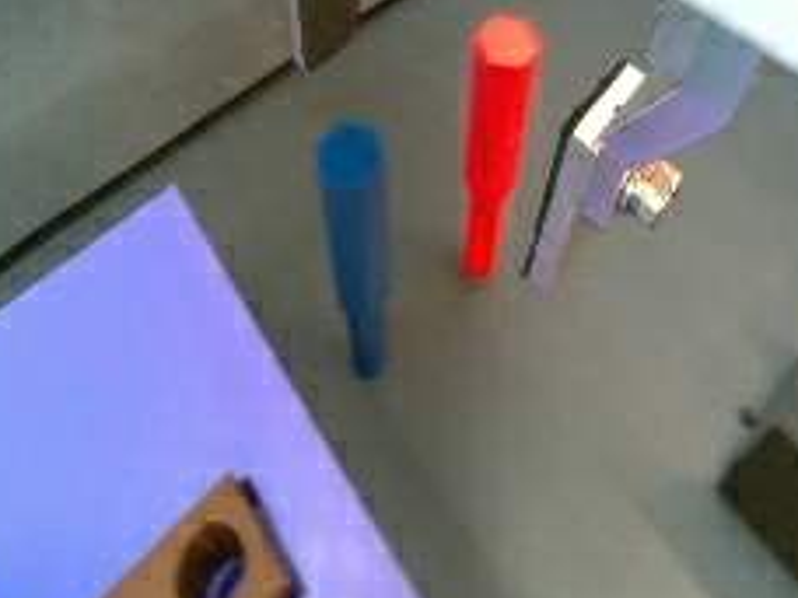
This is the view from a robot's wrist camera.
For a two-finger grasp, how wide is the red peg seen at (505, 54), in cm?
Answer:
approximately 2.1 cm
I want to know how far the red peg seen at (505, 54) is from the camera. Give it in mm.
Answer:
approximately 186 mm
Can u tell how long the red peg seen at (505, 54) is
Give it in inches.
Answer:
approximately 3.9 in
